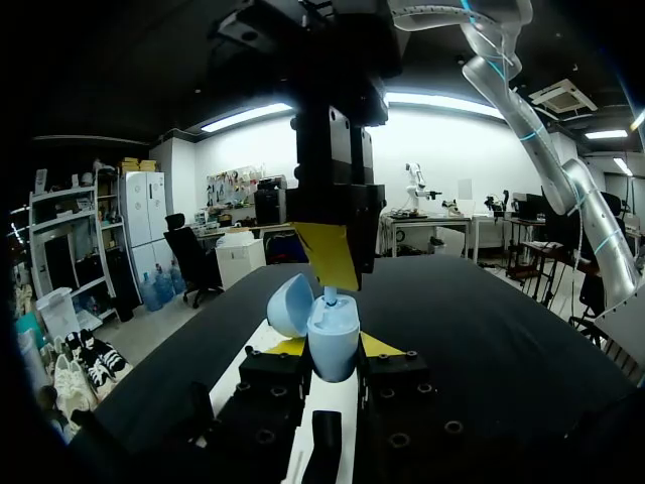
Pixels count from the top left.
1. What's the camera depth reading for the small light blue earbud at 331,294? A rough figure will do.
approximately 11 centimetres
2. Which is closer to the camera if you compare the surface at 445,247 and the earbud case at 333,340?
the earbud case at 333,340
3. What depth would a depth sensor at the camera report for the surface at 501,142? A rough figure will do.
approximately 248 centimetres
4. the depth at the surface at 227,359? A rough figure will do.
approximately 24 centimetres
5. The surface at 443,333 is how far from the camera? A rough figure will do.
approximately 27 centimetres
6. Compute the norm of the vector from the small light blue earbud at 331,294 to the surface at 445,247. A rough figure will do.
approximately 300 centimetres
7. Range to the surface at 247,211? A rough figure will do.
approximately 314 centimetres
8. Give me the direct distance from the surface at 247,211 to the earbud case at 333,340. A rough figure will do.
approximately 344 centimetres
